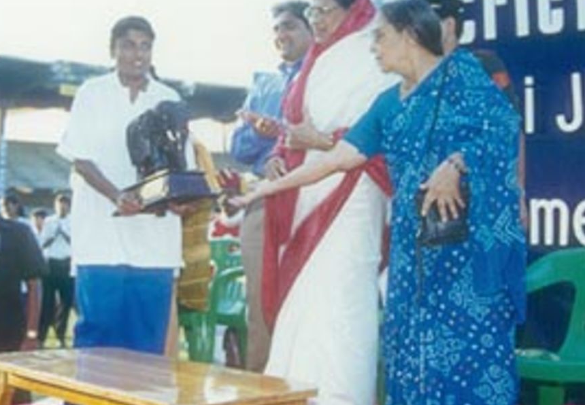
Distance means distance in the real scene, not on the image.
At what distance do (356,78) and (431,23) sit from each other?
48 centimetres

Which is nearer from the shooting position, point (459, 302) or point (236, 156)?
point (459, 302)

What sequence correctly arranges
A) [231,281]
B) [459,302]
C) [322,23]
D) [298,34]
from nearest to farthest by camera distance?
[459,302] < [322,23] < [298,34] < [231,281]

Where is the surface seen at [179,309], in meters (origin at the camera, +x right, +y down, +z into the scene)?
(-0.53, 0.50, 5.07)

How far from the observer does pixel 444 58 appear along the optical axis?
9.70 ft

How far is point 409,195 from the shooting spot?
2.98 metres

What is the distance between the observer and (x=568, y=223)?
440cm

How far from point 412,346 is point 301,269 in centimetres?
62

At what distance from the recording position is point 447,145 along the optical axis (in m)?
2.89

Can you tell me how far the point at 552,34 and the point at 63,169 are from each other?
32629mm

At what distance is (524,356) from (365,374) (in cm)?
65

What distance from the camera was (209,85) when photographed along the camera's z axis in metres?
25.1

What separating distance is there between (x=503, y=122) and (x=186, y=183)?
1263 mm

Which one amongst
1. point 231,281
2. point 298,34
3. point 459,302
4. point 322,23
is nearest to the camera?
point 459,302

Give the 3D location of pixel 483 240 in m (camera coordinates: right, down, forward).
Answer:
(0.50, 0.10, 2.83)

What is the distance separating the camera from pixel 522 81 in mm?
4505

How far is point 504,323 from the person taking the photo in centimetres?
289

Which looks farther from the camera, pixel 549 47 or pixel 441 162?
pixel 549 47

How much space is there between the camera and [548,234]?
4454mm

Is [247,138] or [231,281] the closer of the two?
[247,138]

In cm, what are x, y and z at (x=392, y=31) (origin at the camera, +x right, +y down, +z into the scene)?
(28, -48, 306)

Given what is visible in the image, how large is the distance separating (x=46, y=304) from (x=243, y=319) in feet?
18.0

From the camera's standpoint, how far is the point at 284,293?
11.6ft
